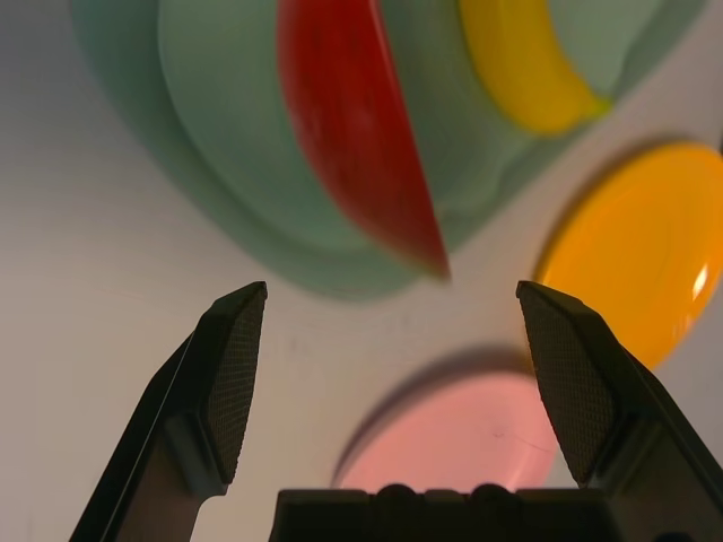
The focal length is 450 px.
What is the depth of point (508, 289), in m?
0.29
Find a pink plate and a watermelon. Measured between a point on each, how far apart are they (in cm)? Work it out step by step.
Pink plate: pixel (462, 435), depth ≈ 32.2 cm
Watermelon: pixel (349, 125), depth ≈ 21.1 cm
Difference in the image plane ≈ 20.5 cm
Depth difference = 32.2 - 21.1 = 11.1 cm
Total distance = √(difference in the image plane² + depth difference²) = √(20.5² + 11.1²) = 23.3 cm
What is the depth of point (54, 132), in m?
0.17
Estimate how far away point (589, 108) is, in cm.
25.5
